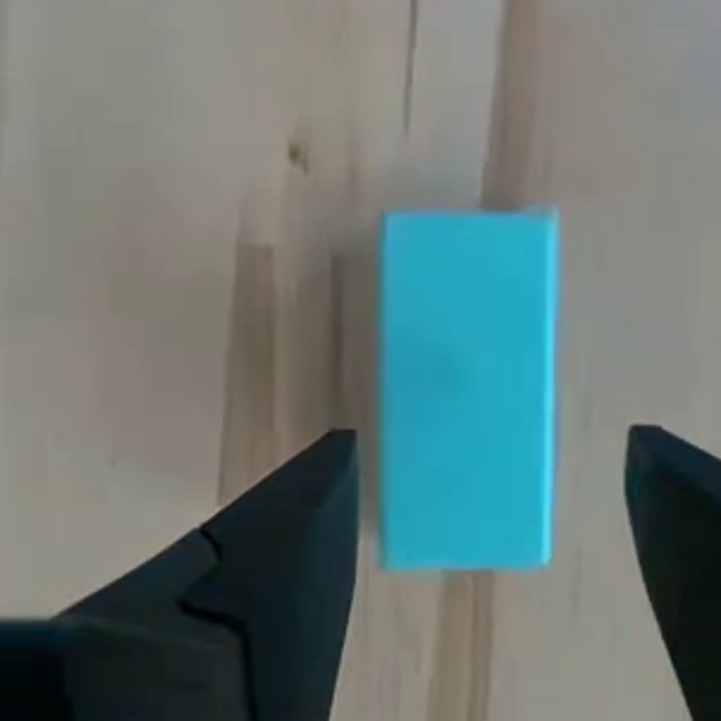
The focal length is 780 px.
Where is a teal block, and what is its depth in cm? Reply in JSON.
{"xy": [464, 383], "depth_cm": 13.1}
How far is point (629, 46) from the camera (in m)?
0.141
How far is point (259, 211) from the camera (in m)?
0.143
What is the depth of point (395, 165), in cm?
14.2
